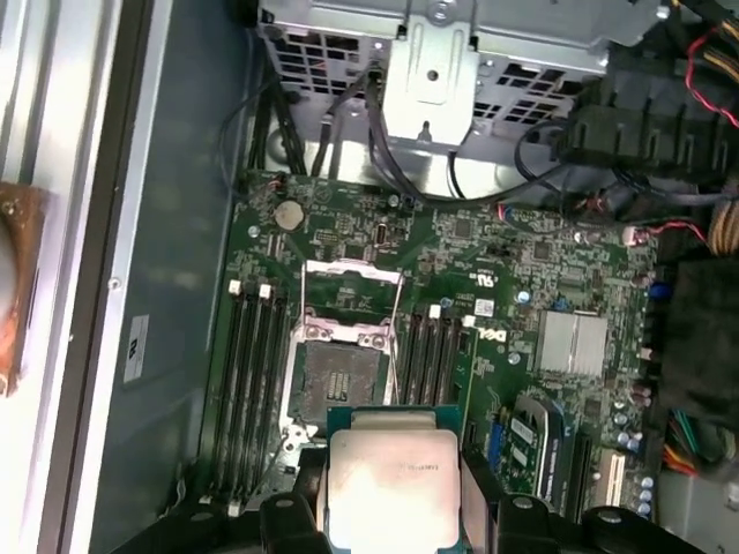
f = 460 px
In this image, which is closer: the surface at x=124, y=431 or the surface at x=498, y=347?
The surface at x=124, y=431.

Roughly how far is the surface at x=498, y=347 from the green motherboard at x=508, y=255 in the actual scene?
6.6 centimeters.

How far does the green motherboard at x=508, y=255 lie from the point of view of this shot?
32.3 centimeters.

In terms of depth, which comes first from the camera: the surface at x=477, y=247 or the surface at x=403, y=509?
The surface at x=403, y=509.

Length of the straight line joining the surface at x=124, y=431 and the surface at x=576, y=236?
30.5 centimeters.

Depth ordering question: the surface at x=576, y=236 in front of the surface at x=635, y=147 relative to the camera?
No.

